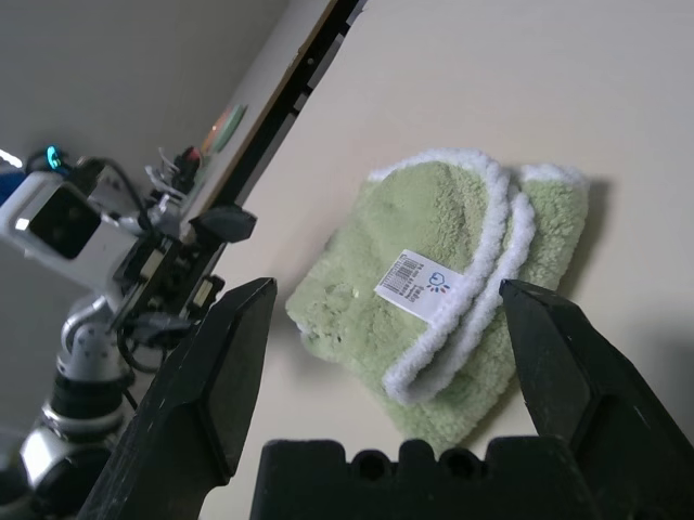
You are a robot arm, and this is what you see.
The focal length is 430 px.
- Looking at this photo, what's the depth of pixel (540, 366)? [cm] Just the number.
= 9.7
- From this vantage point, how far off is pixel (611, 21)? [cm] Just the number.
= 23.6
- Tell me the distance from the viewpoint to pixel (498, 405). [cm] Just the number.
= 16.7
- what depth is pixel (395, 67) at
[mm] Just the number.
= 476
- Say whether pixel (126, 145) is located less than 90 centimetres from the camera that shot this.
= No.
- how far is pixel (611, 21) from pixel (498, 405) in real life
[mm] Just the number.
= 225
